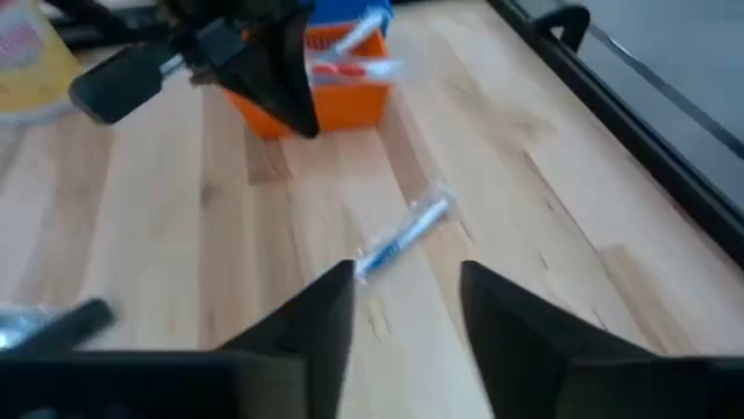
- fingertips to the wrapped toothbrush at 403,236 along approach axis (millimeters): 183
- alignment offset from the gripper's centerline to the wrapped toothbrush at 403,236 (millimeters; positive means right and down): (14, 71)
